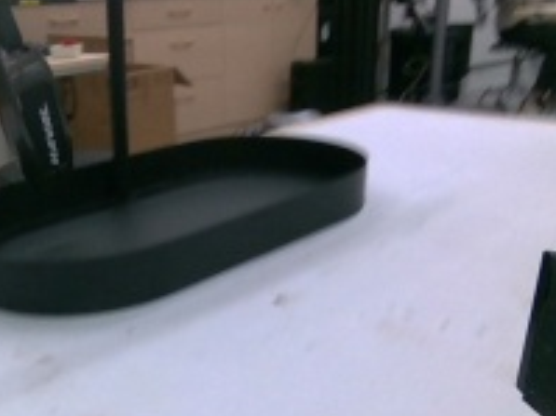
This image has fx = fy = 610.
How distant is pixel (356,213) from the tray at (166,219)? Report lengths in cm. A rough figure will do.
13 cm
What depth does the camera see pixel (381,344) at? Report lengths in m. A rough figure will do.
0.26 m
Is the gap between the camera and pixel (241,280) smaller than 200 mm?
No
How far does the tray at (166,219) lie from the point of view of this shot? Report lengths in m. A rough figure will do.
0.40 m
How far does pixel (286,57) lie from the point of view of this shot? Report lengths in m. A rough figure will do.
3.56 m
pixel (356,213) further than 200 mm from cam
Yes
